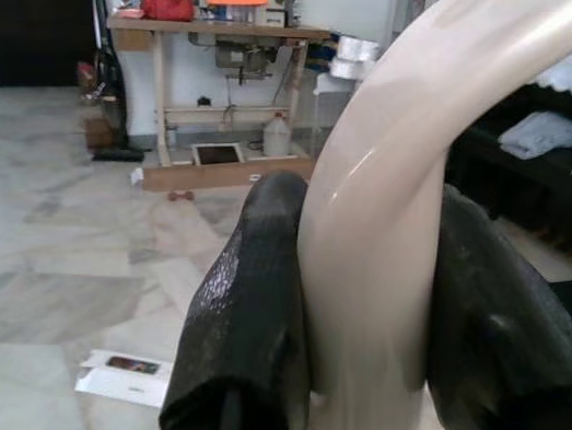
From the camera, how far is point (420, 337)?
approximately 6.6 centimetres
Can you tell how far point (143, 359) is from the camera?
approximately 110.9 centimetres
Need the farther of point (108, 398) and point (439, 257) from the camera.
point (108, 398)
